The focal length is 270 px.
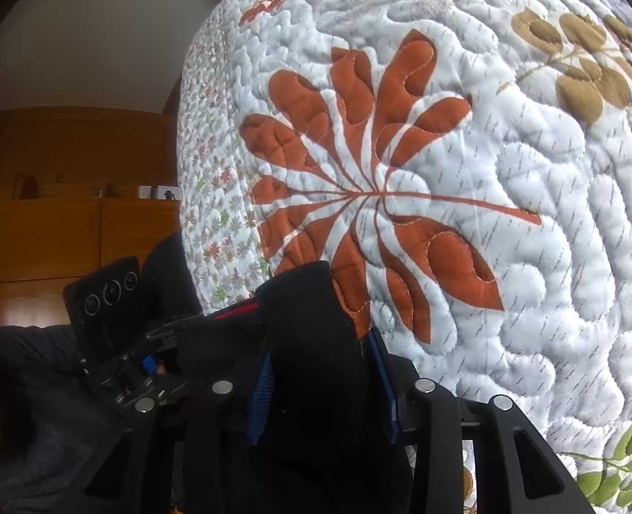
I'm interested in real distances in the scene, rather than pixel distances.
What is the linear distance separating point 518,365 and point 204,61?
44.7 cm

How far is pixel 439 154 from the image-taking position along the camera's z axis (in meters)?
0.09

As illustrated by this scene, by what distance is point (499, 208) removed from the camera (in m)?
0.08

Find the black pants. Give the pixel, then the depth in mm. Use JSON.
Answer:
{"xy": [306, 363], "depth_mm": 103}

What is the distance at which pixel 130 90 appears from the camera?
1.56 metres

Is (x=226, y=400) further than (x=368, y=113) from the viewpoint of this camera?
No

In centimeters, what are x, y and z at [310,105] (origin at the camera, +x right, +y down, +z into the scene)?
(-0.4, -9.2, 14.4)

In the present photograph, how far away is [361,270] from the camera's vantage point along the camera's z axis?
130mm

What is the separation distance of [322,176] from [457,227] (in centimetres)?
7.7

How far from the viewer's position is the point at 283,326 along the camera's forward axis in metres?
0.11

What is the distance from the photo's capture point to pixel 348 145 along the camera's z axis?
0.13 metres

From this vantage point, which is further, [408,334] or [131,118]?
[131,118]

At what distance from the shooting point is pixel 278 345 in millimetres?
106

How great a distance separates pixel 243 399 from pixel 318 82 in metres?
0.16

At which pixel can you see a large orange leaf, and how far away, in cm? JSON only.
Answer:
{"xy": [367, 197], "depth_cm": 12.1}

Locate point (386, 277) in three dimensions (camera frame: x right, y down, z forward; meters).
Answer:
(0.032, 0.010, 0.120)

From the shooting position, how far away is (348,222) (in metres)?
0.13

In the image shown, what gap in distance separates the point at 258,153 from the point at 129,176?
6.828 feet

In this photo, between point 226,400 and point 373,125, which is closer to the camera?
point 226,400
